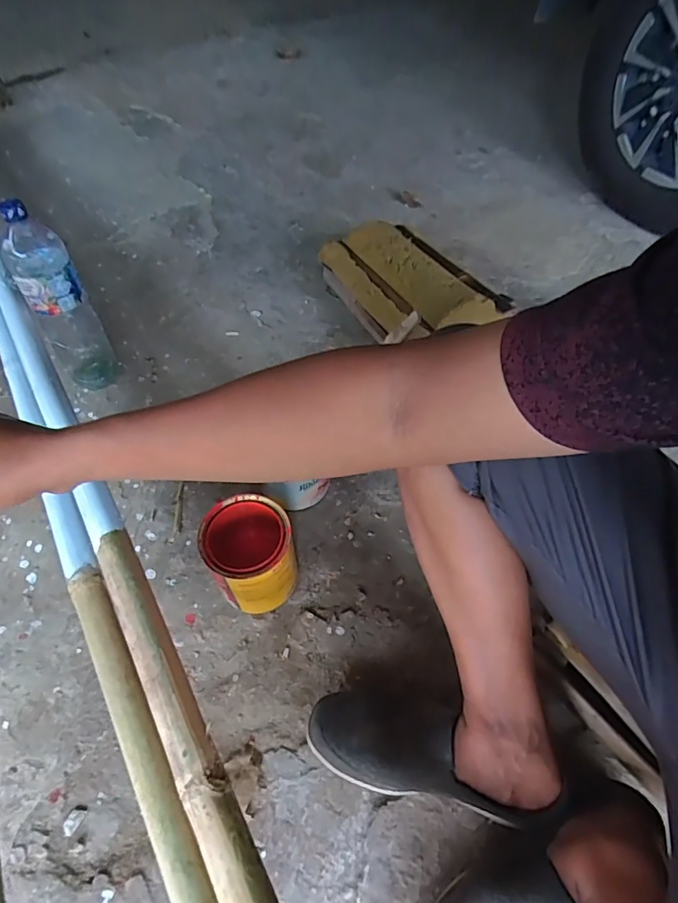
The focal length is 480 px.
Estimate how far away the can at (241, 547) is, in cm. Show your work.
Endpoints: (251, 493), (251, 616)
Physical size ≈ 15.9 cm
Size in the image = 616 − 493 = 123 px
Depth = focal length × physical size ÷ size in the image = 480 × 15.9 ÷ 123 = 62.0 cm
